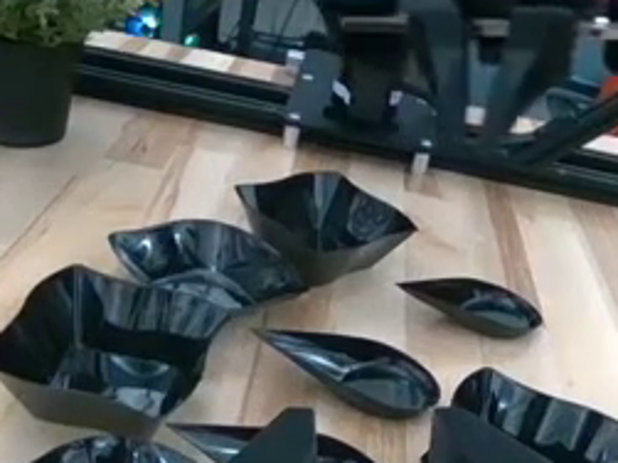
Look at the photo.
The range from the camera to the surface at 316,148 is 25.9 inches.
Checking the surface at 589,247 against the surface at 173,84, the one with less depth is the surface at 589,247.
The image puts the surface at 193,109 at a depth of 26.5 inches.
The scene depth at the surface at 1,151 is 21.9 inches.
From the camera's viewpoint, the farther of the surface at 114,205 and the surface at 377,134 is the surface at 377,134.
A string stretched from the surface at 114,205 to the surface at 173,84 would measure 7.6 inches.
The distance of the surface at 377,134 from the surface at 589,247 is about 7.4 inches.
